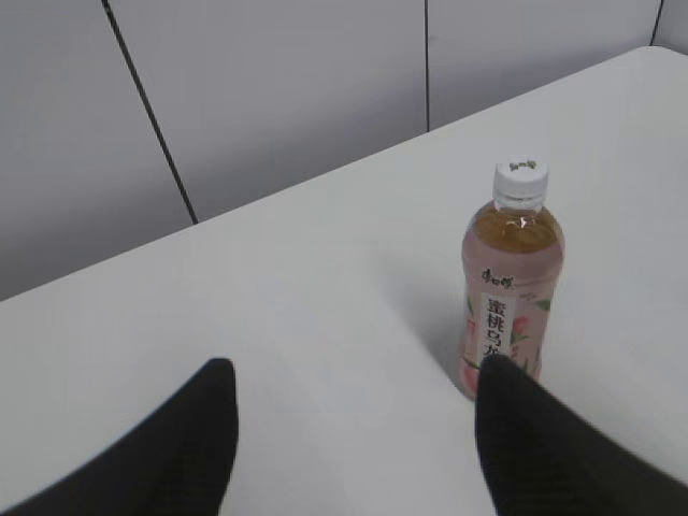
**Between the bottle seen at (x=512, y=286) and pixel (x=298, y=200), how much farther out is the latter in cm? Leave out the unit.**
35.1

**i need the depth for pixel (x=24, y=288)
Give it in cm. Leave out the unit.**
71.0

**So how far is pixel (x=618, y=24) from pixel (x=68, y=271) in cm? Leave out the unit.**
93.1

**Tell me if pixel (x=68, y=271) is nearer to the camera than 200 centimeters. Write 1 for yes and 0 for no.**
1

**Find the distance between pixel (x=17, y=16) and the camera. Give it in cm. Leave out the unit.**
55.9

